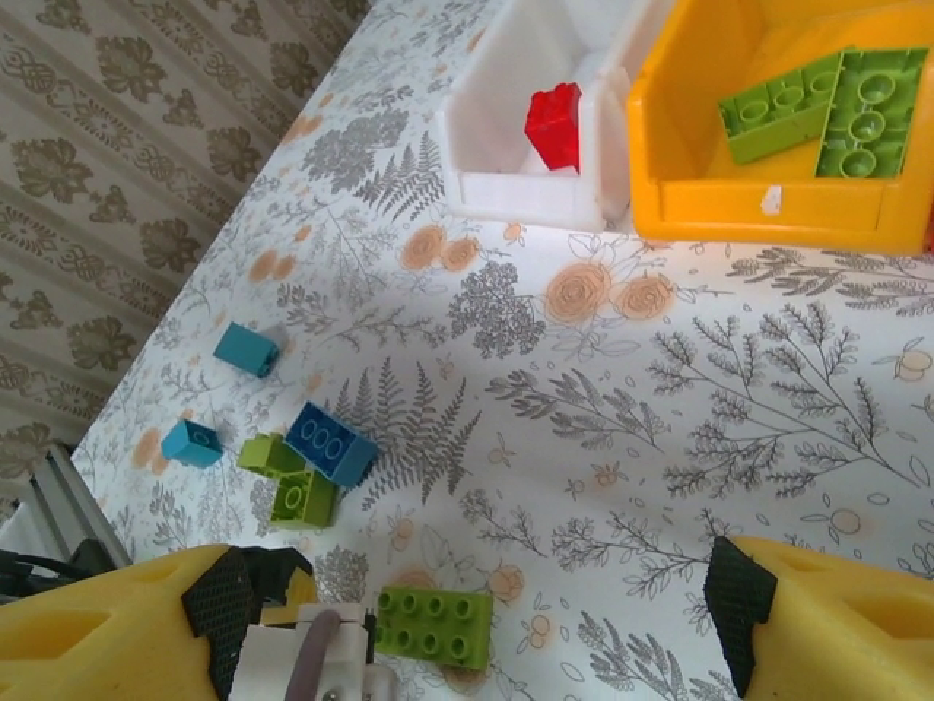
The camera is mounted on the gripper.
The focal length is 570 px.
> gripper left or right of the red lego @ (x=549, y=123)?
left
> I need the blue brick @ (x=329, y=444) at the white container @ (x=540, y=44). Do I move it left or right in the picture?
right
> Toward which side of the picture must the yellow-orange container @ (x=718, y=47) be pushed to come into line with the gripper?
left
> The blue brick @ (x=329, y=444) doesn't move. Which direction in the frame, up or down, does the red lego @ (x=549, y=123) have to travel to reach it?
down
> Which way does the blue brick @ (x=329, y=444) have to go in the picture to reach the white container @ (x=540, y=44)? Up or down?
up
> Does 20cm of forward motion undershoot the white container @ (x=540, y=44), in terms of where the gripper's fingertips end up? (yes/no)
yes
> With the blue brick @ (x=329, y=444) as the fixed target, is the yellow-orange container @ (x=718, y=47) moved down or up in the image?
down
